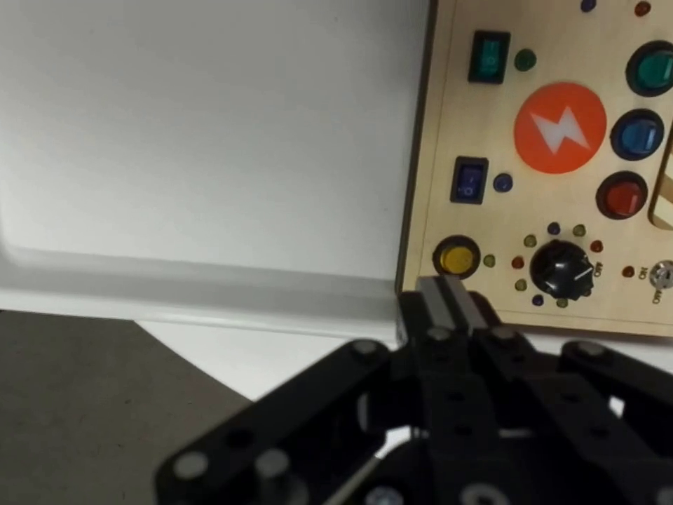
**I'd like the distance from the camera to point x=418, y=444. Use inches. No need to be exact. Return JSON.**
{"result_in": 4}

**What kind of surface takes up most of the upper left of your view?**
A smooth white surface with a raised edge

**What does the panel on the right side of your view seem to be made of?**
It seems to be made of light-coloured wood.

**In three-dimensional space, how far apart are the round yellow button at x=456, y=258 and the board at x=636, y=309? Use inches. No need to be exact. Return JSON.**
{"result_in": 4}

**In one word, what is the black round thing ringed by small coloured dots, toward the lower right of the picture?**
Knob

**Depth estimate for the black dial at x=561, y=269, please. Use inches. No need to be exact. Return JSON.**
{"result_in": 10}

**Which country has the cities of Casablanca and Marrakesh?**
Morocco

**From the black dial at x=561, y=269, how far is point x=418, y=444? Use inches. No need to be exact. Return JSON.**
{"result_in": 7}

